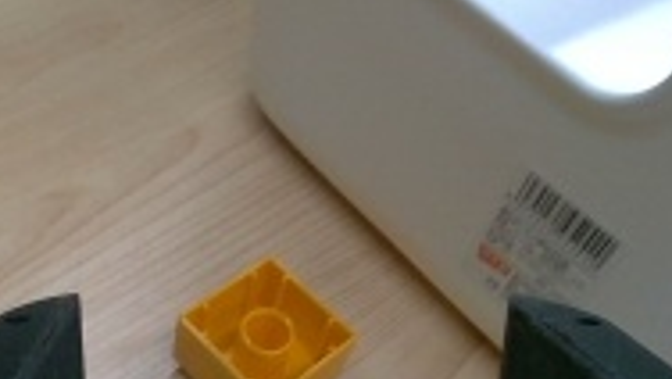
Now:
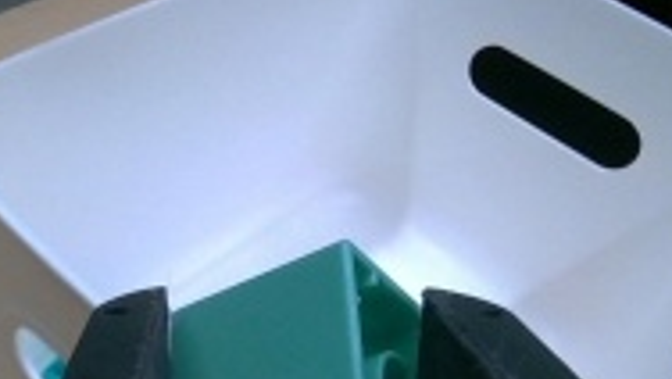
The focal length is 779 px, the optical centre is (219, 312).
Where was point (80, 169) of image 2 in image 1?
out of view
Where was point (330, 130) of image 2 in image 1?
out of view
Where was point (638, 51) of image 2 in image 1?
out of view
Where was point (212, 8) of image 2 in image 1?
out of view
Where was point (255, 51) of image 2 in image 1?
out of view
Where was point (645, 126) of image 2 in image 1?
out of view
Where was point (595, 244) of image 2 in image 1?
out of view
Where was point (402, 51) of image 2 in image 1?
out of view
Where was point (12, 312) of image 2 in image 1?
out of view
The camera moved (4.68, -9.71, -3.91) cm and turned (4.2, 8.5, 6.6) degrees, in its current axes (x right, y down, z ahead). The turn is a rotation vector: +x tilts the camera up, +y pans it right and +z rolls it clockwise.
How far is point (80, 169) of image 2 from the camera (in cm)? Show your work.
Match in image 1: out of view, so can't triangulate
Estimated depth ≈ 26.1 cm
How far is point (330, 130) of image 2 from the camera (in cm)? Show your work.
Match in image 1: out of view, so can't triangulate
Estimated depth ≈ 38.1 cm
